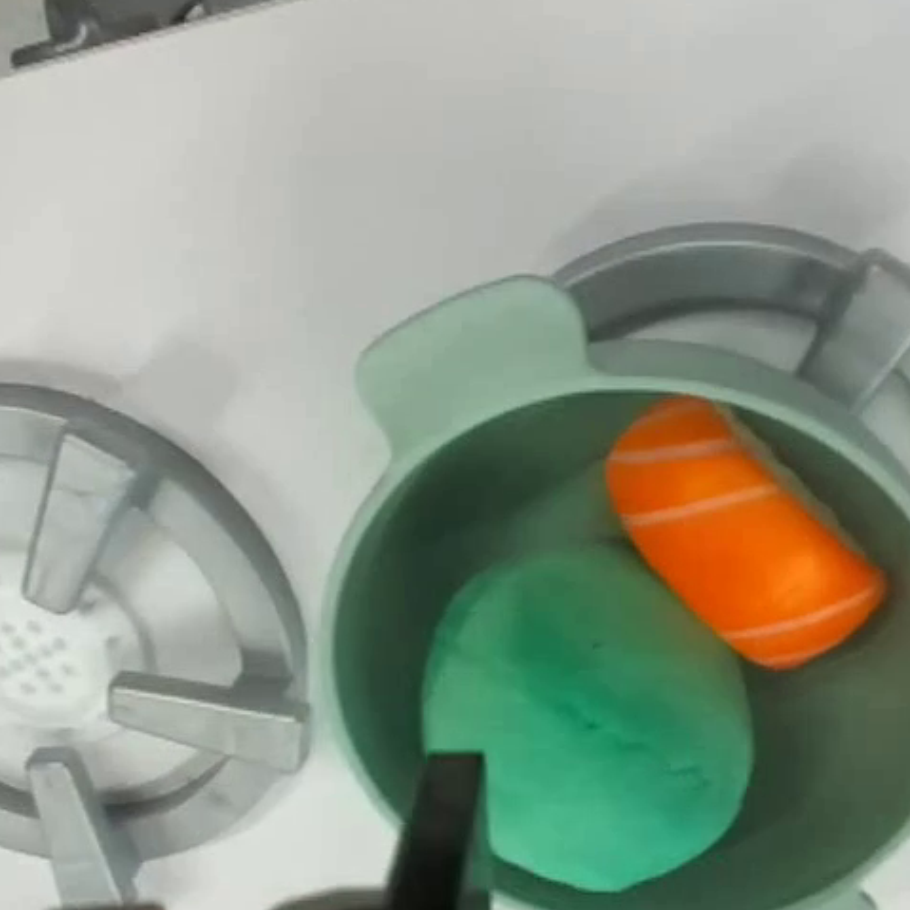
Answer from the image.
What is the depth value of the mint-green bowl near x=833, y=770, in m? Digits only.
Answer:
0.282
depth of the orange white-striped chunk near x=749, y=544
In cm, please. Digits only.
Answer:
24.8
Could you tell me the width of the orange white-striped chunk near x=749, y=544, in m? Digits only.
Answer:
0.029
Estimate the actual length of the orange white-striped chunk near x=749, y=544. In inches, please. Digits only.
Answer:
2.2
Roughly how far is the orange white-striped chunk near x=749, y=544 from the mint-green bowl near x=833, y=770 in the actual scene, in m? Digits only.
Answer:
0.059
